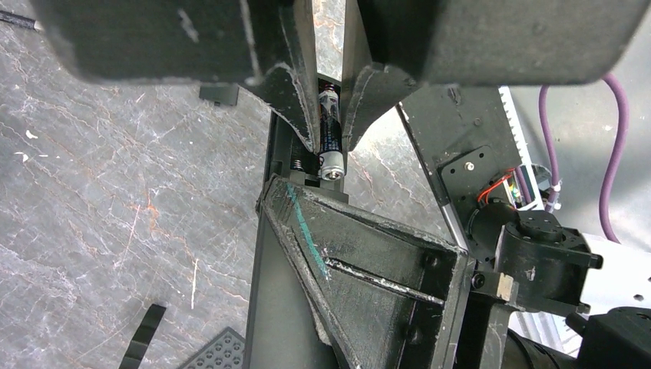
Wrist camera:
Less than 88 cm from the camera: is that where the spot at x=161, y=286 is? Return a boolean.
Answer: true
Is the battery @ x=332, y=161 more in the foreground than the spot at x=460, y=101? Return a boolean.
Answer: true
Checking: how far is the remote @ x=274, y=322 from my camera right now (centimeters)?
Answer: about 12.6 cm
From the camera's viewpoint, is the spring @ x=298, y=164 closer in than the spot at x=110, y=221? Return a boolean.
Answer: true
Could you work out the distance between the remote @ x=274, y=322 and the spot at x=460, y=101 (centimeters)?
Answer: about 34.5 cm
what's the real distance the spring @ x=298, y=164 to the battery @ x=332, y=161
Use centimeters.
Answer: about 1.7 cm
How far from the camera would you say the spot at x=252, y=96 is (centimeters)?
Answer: about 35.4 cm
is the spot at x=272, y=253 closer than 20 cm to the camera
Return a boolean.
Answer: true
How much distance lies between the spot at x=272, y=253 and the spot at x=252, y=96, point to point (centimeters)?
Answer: about 26.0 cm
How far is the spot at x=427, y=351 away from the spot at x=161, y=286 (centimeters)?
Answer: about 36.7 cm
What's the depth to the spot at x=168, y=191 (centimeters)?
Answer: about 36.8 cm
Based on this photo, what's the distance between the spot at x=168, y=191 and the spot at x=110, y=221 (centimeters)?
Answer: about 7.3 cm
